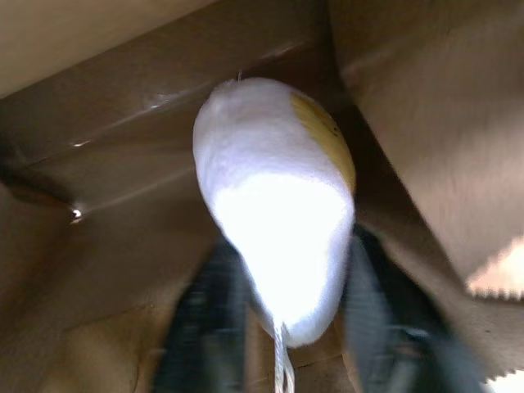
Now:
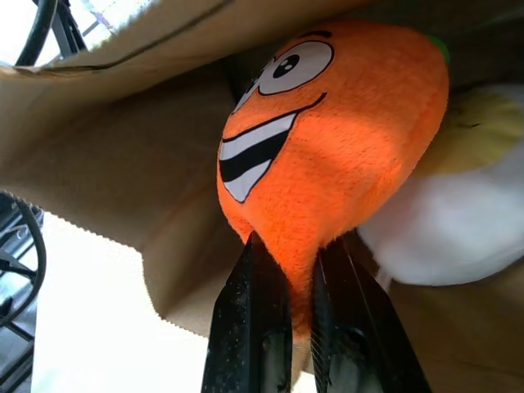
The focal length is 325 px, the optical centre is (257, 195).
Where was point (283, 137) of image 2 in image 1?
moved
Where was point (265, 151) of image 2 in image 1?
moved
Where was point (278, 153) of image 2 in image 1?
moved
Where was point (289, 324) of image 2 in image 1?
on the gripper
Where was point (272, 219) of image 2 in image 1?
moved
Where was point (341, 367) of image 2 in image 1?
on the gripper
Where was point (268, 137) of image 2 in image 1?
moved
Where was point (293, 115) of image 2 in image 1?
moved
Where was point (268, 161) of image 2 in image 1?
moved
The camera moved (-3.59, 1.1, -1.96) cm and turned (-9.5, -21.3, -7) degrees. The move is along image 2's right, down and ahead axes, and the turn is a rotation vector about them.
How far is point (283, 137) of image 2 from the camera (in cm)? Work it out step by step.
In image 1: it moved, so can't triangulate
Depth by eye ~ 8.2 cm
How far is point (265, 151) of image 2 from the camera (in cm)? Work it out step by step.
In image 1: it moved, so can't triangulate
Depth by eye ~ 8.4 cm
